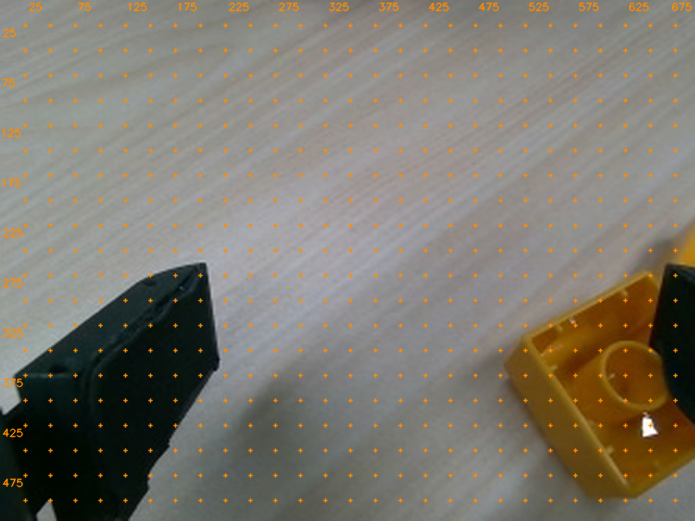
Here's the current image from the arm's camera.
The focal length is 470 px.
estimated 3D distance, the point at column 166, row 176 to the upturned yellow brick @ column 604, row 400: 12.9 cm
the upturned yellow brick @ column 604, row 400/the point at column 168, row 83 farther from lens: the point at column 168, row 83
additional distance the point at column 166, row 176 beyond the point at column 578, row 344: 4.6 cm
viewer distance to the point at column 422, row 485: 9.9 cm
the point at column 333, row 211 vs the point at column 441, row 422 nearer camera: the point at column 441, row 422
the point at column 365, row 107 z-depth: 15.1 cm
